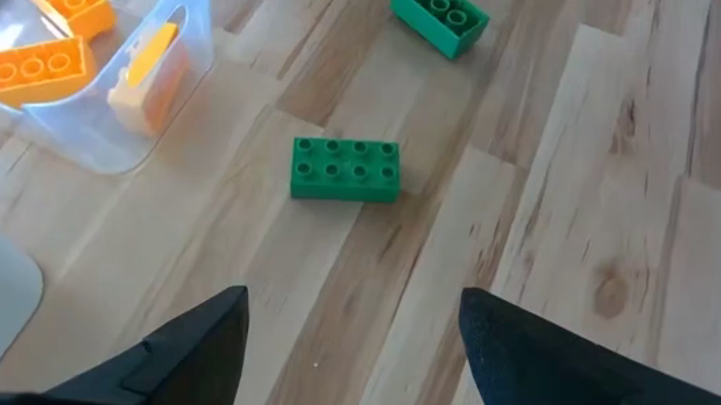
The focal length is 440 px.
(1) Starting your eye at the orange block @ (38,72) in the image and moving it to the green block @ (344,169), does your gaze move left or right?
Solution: right
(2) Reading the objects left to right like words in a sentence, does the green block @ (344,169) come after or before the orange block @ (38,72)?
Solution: after
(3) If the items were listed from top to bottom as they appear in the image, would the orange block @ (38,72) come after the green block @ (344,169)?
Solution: no
